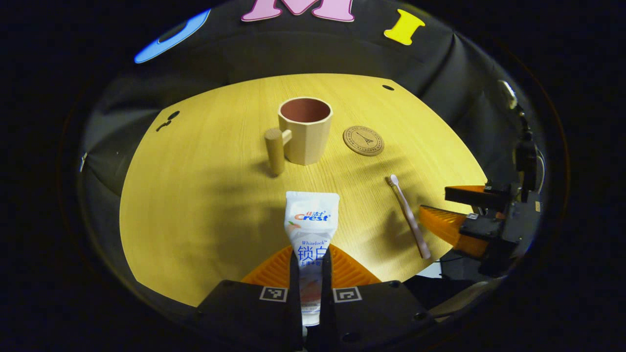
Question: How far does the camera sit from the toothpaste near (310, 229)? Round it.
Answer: 5 in.

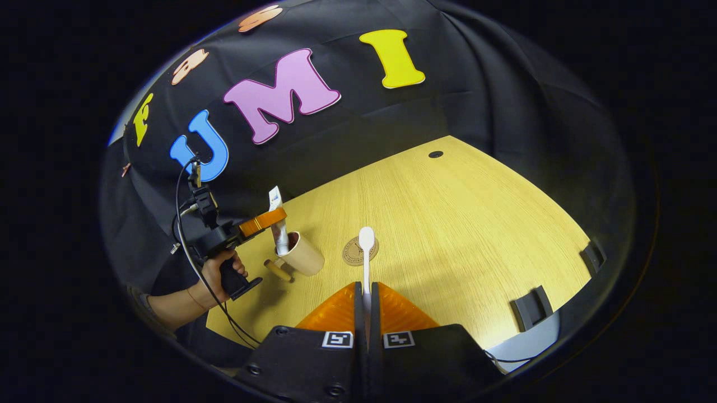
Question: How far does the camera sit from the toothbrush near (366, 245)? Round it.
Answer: 6 in.

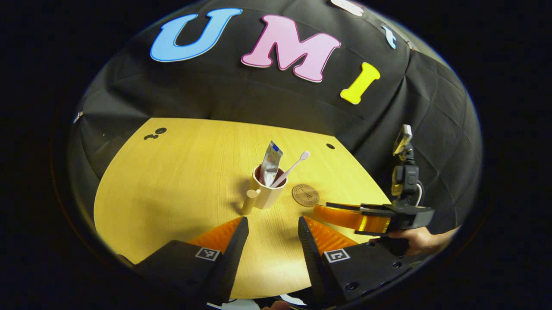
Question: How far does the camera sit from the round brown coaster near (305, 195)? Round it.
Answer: 16 in.

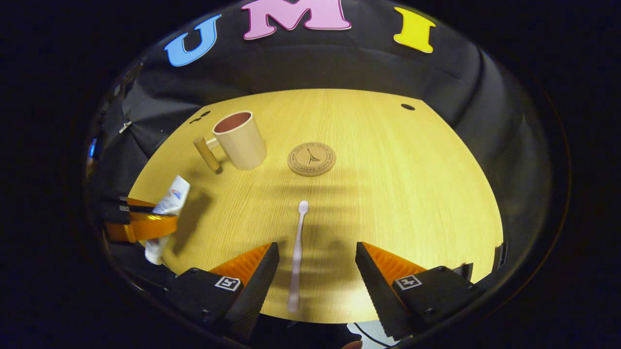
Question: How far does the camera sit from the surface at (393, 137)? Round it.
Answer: 13 in.

